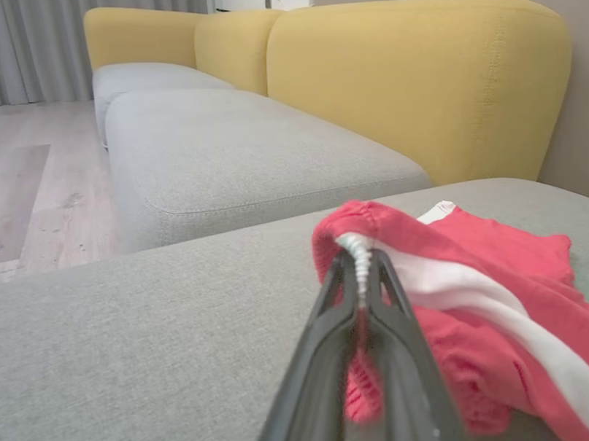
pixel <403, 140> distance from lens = 33 in.
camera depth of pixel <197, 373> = 8 in.
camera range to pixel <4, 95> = 119 in.
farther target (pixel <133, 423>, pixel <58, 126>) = Pixel <58, 126>.
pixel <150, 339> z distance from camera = 10 in.
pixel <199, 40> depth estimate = 95 in.
